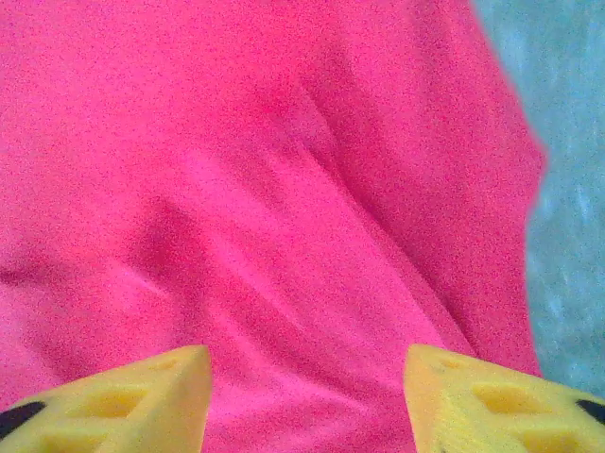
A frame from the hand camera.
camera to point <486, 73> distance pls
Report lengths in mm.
Point <486, 73> sits about 141 mm away.

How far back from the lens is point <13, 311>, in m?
That's 0.183 m.

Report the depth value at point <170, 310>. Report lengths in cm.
That's 17.1 cm.

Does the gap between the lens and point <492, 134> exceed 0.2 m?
no

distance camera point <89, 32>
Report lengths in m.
Looks like 0.157 m.

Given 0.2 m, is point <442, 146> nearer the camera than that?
yes

